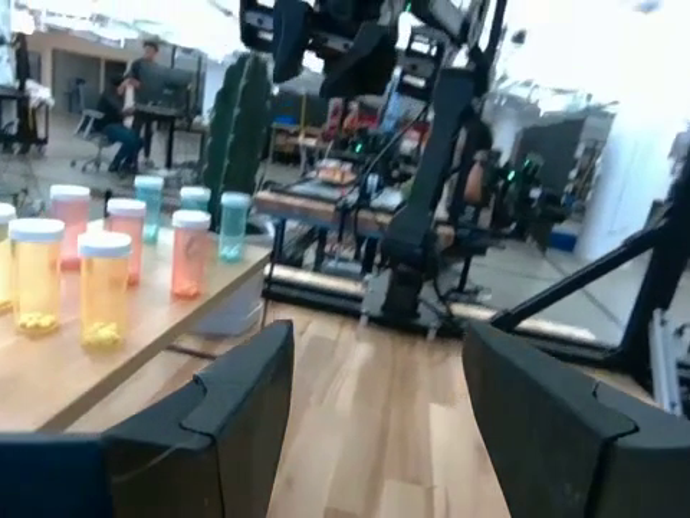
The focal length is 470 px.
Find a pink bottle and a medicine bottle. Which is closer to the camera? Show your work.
Pink bottle: pixel (190, 220), depth ≈ 33.2 cm
Medicine bottle: pixel (36, 235), depth ≈ 24.5 cm
Depths: 24.5 < 33.2
Closer to the camera: medicine bottle
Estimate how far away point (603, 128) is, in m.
4.644
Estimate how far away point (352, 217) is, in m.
1.735
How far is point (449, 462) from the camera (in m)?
0.440
